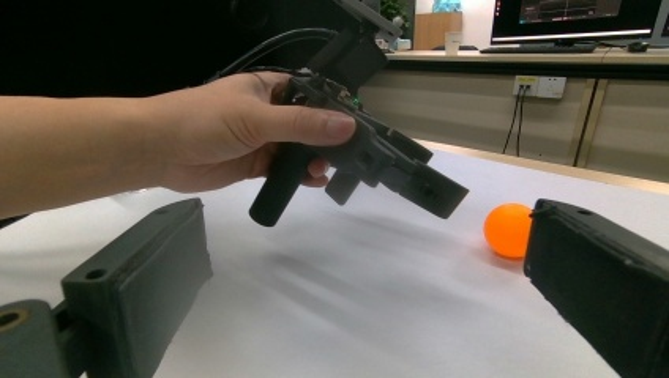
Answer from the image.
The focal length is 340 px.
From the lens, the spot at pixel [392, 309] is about 8.4in away.
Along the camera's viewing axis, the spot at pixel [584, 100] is 49.5in out.
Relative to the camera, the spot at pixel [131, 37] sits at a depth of 30.8in.
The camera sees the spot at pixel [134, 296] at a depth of 2.4in.
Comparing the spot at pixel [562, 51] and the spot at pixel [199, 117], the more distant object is the spot at pixel [562, 51].
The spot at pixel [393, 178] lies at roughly 7.5in from the camera.
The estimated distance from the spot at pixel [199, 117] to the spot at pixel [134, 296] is 6.1in.
